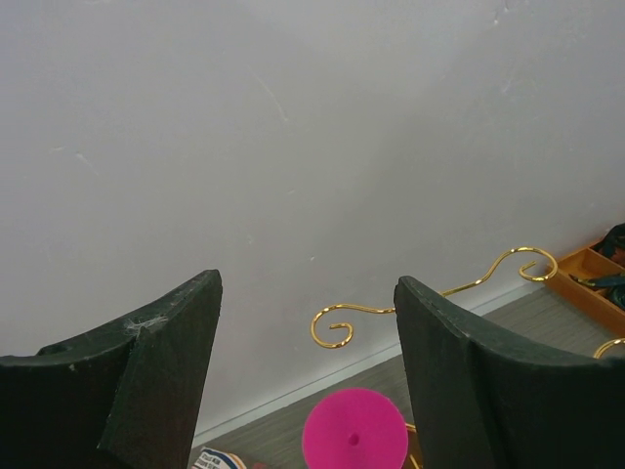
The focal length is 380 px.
depth from camera for the spot at pixel (52, 324)
[1] 0.618 m
[2] 0.947 m
[3] 0.403 m
[4] 1.451 m
3
Estimate the true distance between the spot at pixel (52, 324) and the spot at pixel (176, 363).
[1] 0.668 m
[2] 0.393 m
[3] 0.136 m
[4] 0.231 m
2
Looking at this photo, is the spot at pixel (168, 52) or the spot at pixel (316, 222) farther from where the picture was taken?
[1] the spot at pixel (168, 52)
[2] the spot at pixel (316, 222)
2
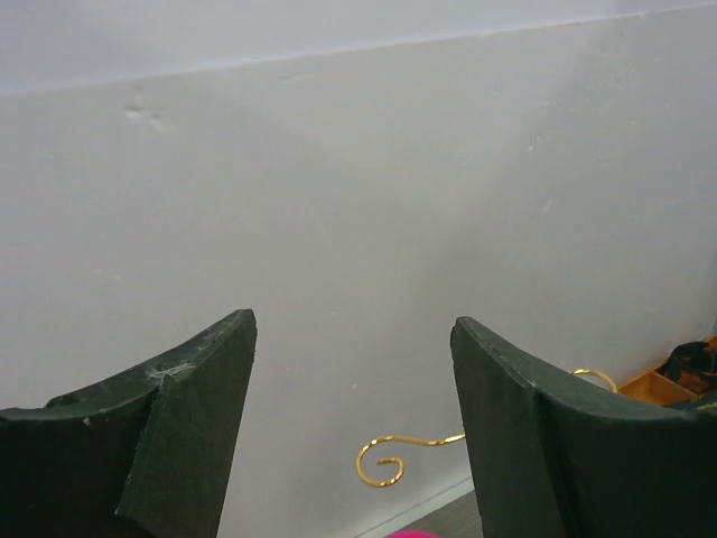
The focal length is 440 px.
depth from camera for the spot at pixel (39, 216)
[1] 0.670 m
[2] 0.332 m
2
Estimate the true distance between the spot at pixel (39, 216) and the spot at pixel (124, 144).
[1] 0.044 m
[2] 0.085 m
2
Looking at this photo, is the spot at pixel (548, 123) or the spot at pixel (561, 271) farther from where the picture was taken?
[1] the spot at pixel (548, 123)
[2] the spot at pixel (561, 271)
2
